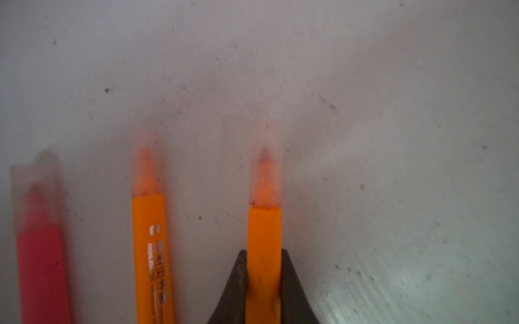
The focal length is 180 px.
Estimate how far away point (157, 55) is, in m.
0.12
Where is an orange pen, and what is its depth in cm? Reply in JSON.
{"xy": [154, 295], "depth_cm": 8.8}
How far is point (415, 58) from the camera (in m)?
0.12
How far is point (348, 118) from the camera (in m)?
0.11
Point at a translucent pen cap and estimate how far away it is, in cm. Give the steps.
Position in the image: (267, 158)
Opposite edges: (249, 163), (282, 163)
Apparent span = 282 - 249 = 33 px
Physical span ~ 1.9 cm
Distance from the camera = focal length * physical span / apparent span = 180 * 1.9 / 33 = 10.4 cm
